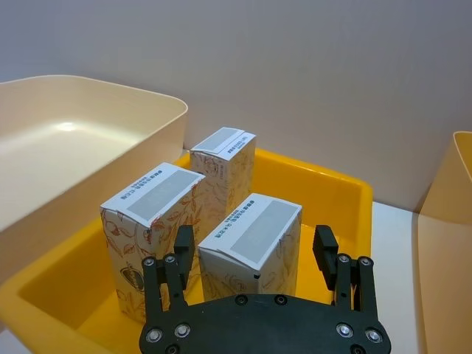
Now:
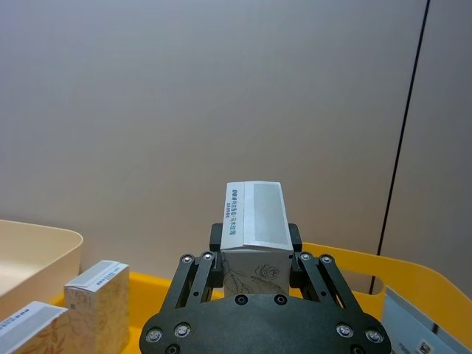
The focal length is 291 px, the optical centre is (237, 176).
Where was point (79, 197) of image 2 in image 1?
[180, 57]
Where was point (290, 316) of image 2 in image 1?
on the gripper
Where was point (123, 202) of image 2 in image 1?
[232, 64]
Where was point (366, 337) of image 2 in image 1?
on the gripper
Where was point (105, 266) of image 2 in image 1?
[230, 133]
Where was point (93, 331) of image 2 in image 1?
[223, 205]
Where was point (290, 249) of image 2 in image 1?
moved
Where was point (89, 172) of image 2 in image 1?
[192, 23]
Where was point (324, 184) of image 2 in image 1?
out of view
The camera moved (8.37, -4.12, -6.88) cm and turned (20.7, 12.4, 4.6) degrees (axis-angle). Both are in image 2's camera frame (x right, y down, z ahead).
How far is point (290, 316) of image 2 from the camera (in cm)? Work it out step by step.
In image 1: it moves with the camera, so can't triangulate
Depth by eye ≈ 11.4 cm
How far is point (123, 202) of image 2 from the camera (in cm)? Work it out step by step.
In image 1: (232, 64)
Lens distortion: small
Without the rotation = (232, 64) rotated by (-20.7, -12.4, -4.6) degrees = (165, 176)
Shift in x = 165 - 123 = 42 px
Pixels from centre = 165 - 237 = -72 px
Depth = (focal length × move right - pixels from centre × move ahead) / shift = (291 × 8.37 - (-72) × (-6.88)) / 42 = (2435.67 - 495.36) / 42 = 1940.31 / 42 = 46.2 cm
